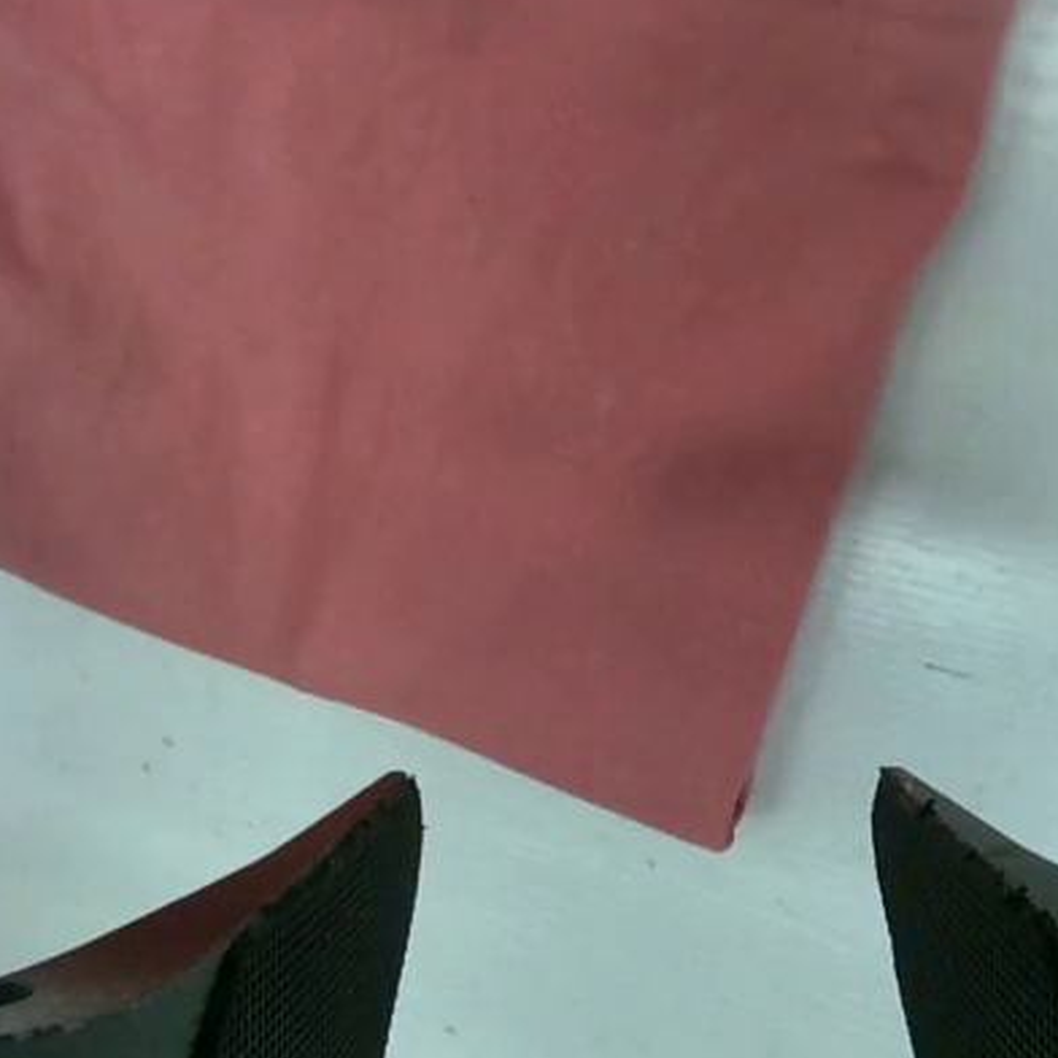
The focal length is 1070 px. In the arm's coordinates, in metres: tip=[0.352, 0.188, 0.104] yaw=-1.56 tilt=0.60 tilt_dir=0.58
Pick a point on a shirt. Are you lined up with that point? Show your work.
Shirt: at (398, 333)
Going straight down, the gripper lands at: (789, 592)
Gap right in the picture ≈ -0.088 m
Gap up in the picture ≈ 0.049 m
Picture right, in the arm's axes = (cos(yaw), sin(yaw)) = (cos(-1.56), sin(-1.56)) = (0.011, -1.000)
Picture up, in the arm's axes = (-sin(yaw), cos(yaw)) = (1.000, 0.011)
Move = gap right * picture right + gap up * picture up = -0.088 * (0.011, -1.000) + 0.049 * (1.000, 0.011) = (0.048, 0.089) m
Goal = tip + move = (0.352, 0.188) + (0.048, 0.089) = (0.400, 0.277) m
Length of the move = sqrt(0.048^2 + 0.089^2) = 0.101 m
Lined up (within 0.02 m)? 0.101 >= 0.02, so no
